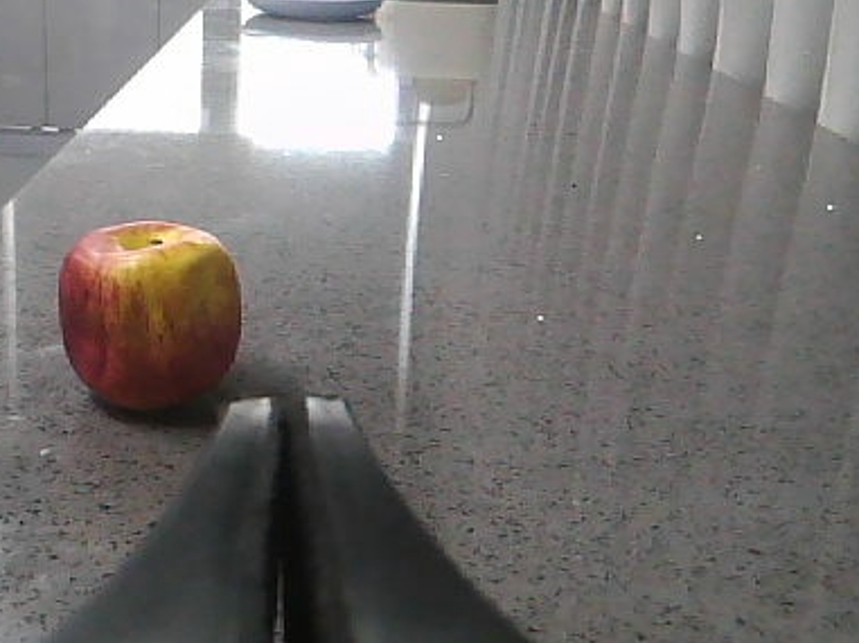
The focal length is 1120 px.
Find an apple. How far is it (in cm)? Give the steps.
Pixel: (152, 314)
Edges: (151, 222), (151, 420)
Size in the image = 420 − 222 = 198 px
Actual size ≈ 7.7 cm
Distance = focal length × actual size / size in the image = 1120 × 7.7 / 198 = 43.6 cm
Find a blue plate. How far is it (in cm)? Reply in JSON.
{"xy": [314, 1], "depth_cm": 162.6}
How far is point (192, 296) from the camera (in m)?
0.42
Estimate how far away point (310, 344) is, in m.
0.51
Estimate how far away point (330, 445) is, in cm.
11.2
